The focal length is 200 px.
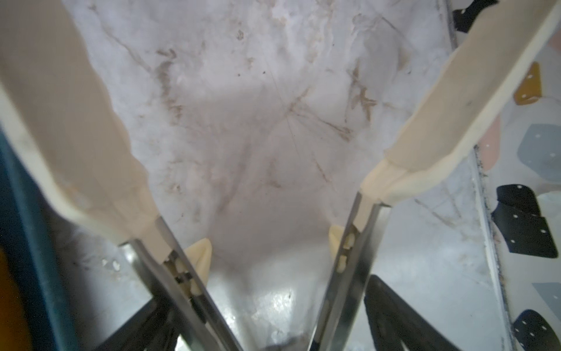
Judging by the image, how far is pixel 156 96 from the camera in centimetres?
10.3

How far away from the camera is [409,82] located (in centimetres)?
11.8

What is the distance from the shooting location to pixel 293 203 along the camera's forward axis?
112 millimetres

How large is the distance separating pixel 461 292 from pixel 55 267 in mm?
226

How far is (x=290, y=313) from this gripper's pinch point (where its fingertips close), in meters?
0.032

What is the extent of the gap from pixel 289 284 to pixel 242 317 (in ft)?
0.101

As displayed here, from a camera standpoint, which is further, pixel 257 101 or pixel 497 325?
pixel 497 325

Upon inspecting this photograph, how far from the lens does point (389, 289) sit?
7.5 centimetres

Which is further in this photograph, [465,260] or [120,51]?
[465,260]

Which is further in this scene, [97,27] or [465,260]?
[465,260]

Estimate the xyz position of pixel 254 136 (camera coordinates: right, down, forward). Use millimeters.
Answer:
(-12, -19, 109)

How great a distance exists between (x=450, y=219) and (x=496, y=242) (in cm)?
11.0

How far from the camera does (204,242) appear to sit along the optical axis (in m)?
0.104

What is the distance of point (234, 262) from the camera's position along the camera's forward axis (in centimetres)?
10.9

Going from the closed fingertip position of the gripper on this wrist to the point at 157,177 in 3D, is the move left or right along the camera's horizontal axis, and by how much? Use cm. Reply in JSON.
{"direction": "left", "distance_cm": 6.2}

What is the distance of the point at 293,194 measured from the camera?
112mm

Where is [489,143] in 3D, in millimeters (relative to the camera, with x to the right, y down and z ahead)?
(183, -25, 169)

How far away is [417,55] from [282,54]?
0.270 feet

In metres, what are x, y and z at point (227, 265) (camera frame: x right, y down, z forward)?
(-0.027, 0.047, 0.109)

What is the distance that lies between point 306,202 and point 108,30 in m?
0.132

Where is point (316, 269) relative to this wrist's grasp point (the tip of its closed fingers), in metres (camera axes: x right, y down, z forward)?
(0.024, 0.001, 0.020)

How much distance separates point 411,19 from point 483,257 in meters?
0.147

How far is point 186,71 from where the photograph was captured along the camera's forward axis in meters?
0.104

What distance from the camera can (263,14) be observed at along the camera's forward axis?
0.353 feet

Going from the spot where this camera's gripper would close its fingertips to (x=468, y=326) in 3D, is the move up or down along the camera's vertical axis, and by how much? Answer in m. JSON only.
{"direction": "down", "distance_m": 0.042}
